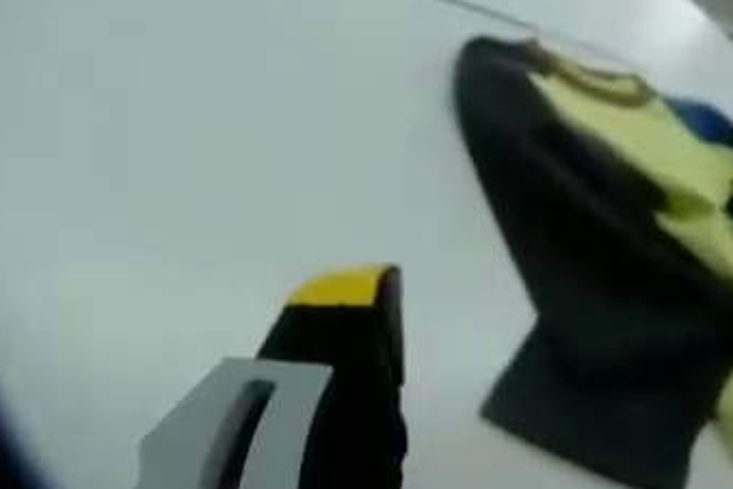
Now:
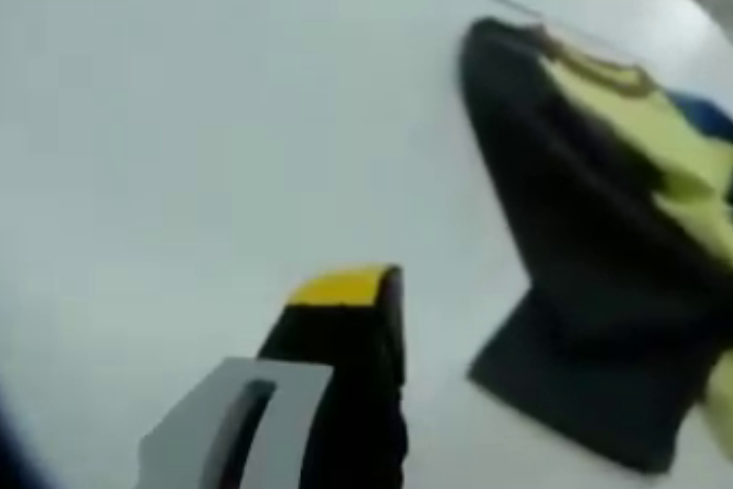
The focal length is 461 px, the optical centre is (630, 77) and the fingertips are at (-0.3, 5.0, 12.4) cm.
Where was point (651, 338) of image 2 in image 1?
[660, 362]
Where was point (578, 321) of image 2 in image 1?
[585, 350]
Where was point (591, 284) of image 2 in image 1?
[595, 311]
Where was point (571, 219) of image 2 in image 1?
[574, 246]
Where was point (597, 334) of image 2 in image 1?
[606, 362]
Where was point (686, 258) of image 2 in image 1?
[691, 279]
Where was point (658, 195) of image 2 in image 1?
[660, 215]
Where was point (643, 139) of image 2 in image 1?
[642, 158]
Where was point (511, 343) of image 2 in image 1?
[521, 380]
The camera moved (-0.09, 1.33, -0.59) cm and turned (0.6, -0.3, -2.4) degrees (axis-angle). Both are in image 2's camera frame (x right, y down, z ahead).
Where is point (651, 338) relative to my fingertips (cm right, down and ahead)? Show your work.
Same point in image 1: (660, 362)
Lens distortion: too large to triangulate
Depth by eye ≈ 18.1 cm
Right of the camera ≈ 1.0 cm
Down from the camera ≈ 11.6 cm
Offset = (right, down, depth) − fingertips = (1.0, 11.6, 18.1) − (-0.3, 5.0, 12.4) = (1.3, 6.6, 5.7) cm
Between the fingers? no
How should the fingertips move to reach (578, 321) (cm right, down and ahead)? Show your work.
Same point in image 1: (585, 350)
Lens distortion: too large to triangulate
Depth by eye ≈ 17.5 cm
Right of the camera ≈ -2.2 cm
Down from the camera ≈ 10.4 cm
Offset = (right, down, depth) − fingertips = (-2.2, 10.4, 17.5) − (-0.3, 5.0, 12.4) = (-1.9, 5.4, 5.1) cm
Between the fingers? no
